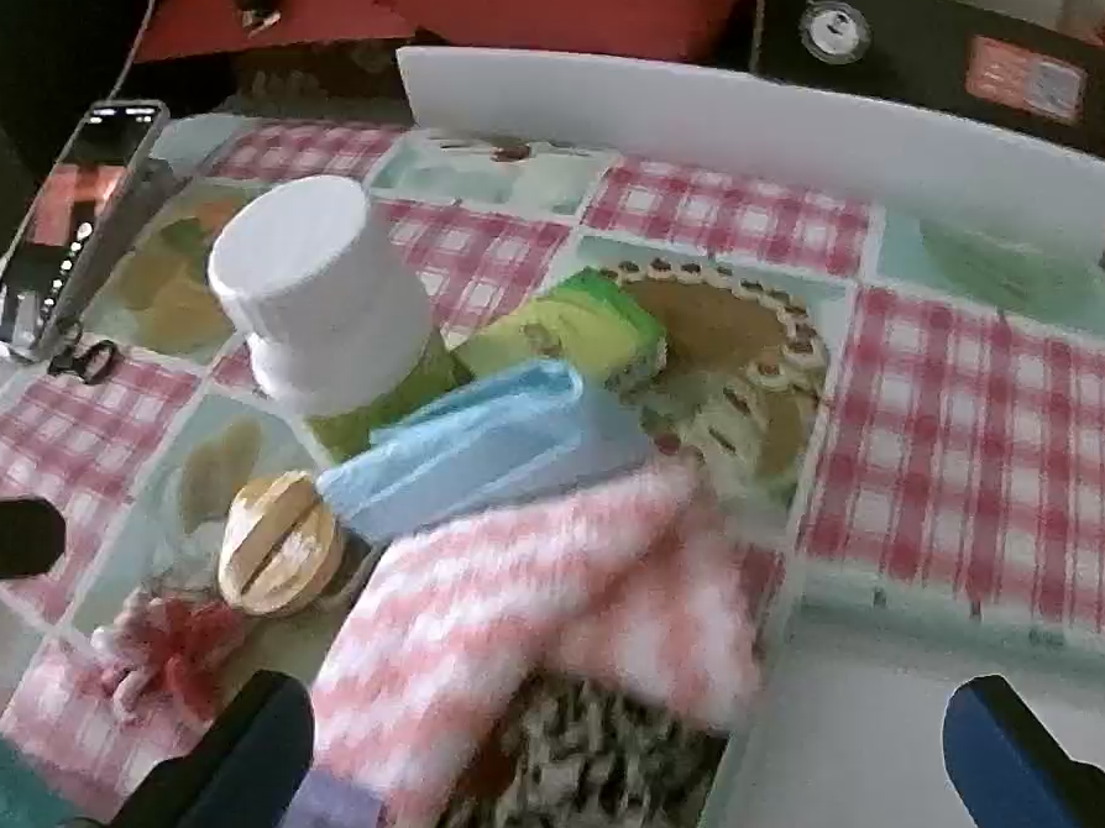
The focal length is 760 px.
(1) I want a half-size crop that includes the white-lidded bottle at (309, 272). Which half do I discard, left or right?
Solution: Right.
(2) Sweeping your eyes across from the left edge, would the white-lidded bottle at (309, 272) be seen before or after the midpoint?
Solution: Before.
